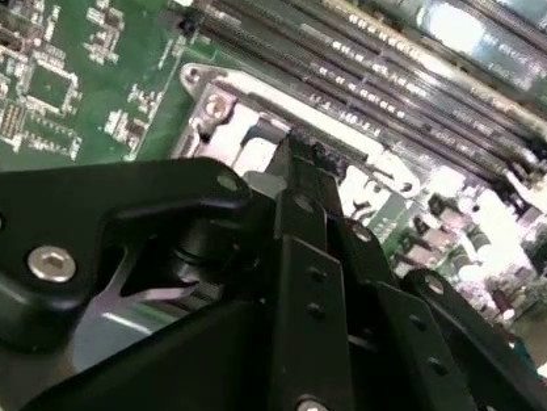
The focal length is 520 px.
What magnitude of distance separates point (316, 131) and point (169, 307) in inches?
4.35

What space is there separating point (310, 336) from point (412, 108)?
0.135 m

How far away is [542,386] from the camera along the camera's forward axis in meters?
0.100

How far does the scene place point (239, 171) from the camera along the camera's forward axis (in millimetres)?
198

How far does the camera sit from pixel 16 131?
199 mm

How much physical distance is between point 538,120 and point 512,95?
0.014m

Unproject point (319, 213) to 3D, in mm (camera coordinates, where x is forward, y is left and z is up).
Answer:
(124, -11, -2)

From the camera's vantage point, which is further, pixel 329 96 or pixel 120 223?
pixel 329 96

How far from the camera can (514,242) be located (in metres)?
0.225

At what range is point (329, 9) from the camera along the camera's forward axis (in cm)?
17.1

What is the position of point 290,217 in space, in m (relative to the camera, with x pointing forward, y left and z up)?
(0.115, -0.004, -0.003)

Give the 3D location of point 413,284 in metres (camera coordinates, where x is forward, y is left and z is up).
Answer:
(0.117, -0.031, -0.018)

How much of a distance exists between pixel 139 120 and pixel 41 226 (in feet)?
0.415

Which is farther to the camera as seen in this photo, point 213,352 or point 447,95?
point 447,95

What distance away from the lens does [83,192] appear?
0.286ft

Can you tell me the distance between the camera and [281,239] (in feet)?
0.326

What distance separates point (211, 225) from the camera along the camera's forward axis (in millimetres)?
108

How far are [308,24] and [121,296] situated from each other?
0.116m

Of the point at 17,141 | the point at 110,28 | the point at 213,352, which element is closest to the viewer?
the point at 213,352

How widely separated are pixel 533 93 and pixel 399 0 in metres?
0.061

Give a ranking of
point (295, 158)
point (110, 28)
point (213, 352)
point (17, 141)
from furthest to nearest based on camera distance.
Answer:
point (17, 141)
point (110, 28)
point (295, 158)
point (213, 352)

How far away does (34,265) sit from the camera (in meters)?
0.069

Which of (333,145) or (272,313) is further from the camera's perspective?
(333,145)
